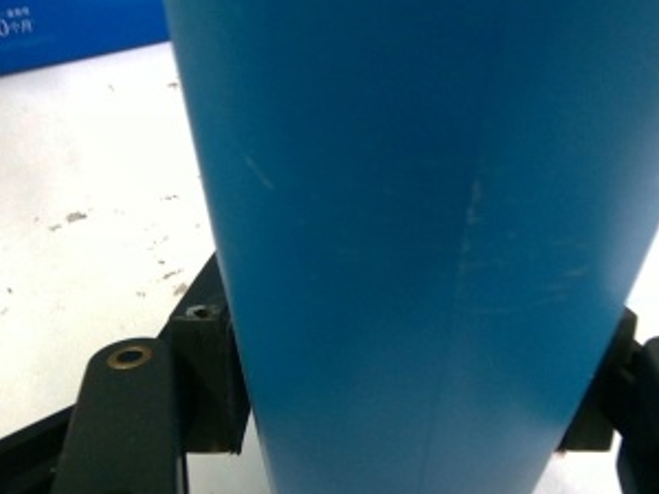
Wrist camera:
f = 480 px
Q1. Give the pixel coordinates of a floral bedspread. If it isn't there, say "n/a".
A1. n/a

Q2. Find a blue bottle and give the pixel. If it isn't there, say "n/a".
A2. (455,233)

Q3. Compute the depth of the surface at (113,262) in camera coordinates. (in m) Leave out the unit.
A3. 0.205

